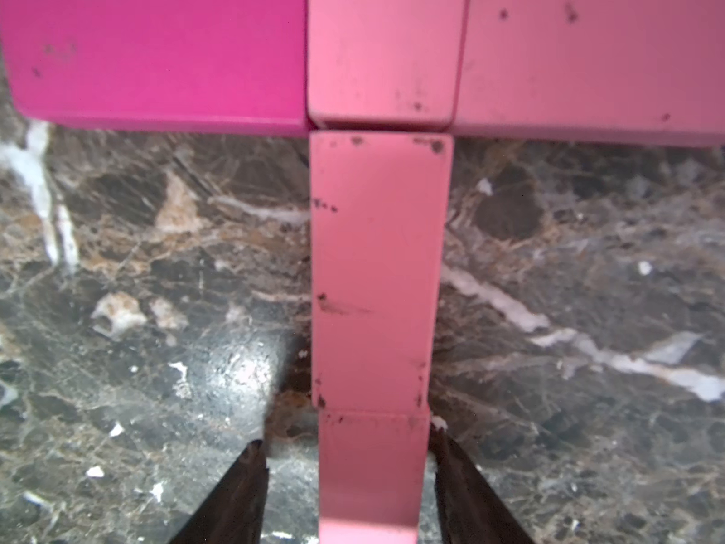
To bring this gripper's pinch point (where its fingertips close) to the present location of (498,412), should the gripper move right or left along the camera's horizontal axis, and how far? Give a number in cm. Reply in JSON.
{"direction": "right", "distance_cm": 4.4}

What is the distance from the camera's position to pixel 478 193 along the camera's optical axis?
78 millimetres

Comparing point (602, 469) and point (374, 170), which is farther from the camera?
point (602, 469)

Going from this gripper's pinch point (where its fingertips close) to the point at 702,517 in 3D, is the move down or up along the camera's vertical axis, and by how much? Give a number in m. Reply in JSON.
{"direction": "down", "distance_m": 0.020}

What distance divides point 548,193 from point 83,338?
13.6 cm

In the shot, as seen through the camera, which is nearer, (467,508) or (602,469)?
(467,508)

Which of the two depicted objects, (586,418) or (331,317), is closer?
(331,317)

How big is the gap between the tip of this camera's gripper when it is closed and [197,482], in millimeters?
56

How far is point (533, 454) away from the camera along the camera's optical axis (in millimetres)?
96

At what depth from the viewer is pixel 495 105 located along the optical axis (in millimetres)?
60

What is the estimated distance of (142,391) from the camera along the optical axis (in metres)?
0.09

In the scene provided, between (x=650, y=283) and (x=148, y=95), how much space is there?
125 mm

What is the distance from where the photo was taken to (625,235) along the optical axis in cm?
8.0

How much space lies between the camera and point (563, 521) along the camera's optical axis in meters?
0.10

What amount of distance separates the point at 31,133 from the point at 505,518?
0.14m

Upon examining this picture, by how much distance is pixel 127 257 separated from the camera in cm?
8.3

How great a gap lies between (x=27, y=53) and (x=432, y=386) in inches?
4.62

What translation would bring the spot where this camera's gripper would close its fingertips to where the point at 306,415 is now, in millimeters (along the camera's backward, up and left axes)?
(0, 11, 14)

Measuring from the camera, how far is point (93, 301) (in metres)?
0.09

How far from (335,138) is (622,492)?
13.1cm

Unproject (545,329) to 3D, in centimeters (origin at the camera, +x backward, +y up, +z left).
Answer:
(-8.6, -1.5, -5.0)

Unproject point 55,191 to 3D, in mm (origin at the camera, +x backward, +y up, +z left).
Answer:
(-78, 20, 82)

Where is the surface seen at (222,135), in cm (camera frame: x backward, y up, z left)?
(-7.5, 3.2, 3.5)

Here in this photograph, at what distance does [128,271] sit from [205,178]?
35 millimetres

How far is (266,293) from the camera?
85 mm
